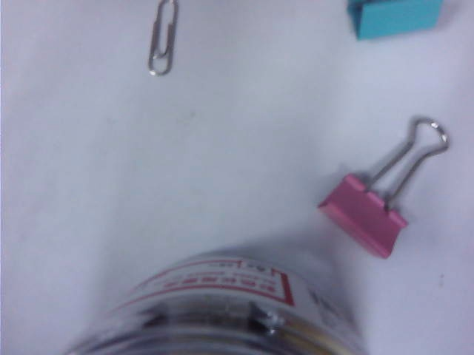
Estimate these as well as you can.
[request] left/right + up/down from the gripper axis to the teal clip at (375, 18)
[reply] 51 mm to the right, then 68 mm up
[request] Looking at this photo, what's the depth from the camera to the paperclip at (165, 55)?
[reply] Approximately 124 mm
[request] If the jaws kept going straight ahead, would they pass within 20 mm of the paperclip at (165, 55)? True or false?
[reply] False
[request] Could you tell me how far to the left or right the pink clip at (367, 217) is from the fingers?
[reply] 50 mm to the right
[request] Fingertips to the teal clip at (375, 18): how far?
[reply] Approximately 103 mm
